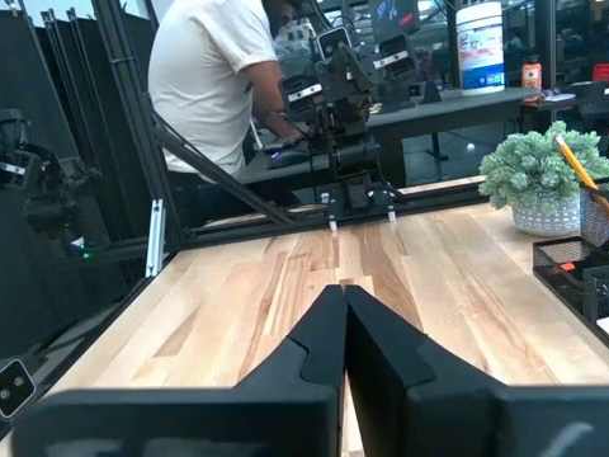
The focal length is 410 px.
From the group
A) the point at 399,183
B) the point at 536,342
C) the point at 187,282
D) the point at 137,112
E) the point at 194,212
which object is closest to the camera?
the point at 536,342

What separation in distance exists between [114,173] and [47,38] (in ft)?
2.732

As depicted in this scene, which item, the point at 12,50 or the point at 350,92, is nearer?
the point at 350,92

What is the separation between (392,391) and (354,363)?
0.025m

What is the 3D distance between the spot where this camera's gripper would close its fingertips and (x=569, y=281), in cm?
37.0

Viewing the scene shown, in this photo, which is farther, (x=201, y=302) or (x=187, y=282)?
(x=187, y=282)

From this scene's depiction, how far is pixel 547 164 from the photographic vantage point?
1.594 feet

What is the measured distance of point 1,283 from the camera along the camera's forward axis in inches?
78.38

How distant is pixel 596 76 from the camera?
2.275 m

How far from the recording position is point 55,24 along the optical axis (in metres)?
2.375

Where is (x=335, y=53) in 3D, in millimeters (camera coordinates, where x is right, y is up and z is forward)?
(40, 227, 535)

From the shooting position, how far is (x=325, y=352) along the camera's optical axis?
68 mm

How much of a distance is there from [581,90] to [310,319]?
2.588 meters

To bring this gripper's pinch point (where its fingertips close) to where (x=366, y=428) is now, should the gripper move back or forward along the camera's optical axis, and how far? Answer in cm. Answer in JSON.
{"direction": "back", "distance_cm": 2.7}

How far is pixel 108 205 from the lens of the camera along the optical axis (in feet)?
8.579

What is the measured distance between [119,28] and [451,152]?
10.279ft

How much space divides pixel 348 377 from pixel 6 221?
2447 mm

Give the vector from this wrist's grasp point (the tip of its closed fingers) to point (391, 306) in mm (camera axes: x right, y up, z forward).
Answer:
(86, -69, 353)

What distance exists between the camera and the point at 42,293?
2.165m

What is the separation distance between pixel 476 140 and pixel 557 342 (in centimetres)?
337.0

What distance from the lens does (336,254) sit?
630 mm

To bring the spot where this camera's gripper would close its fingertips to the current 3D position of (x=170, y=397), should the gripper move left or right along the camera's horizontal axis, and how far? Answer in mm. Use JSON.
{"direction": "left", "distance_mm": 23}

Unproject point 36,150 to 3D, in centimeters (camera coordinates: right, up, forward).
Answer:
(-47.8, 13.9, 73.5)

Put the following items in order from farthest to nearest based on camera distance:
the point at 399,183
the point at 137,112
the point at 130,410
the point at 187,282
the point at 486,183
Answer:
the point at 399,183
the point at 137,112
the point at 187,282
the point at 486,183
the point at 130,410

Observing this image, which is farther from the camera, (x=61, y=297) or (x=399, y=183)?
(x=61, y=297)

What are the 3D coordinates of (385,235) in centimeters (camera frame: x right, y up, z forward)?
(13.0, -1.1, 66.4)

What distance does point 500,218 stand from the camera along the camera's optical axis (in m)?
0.630
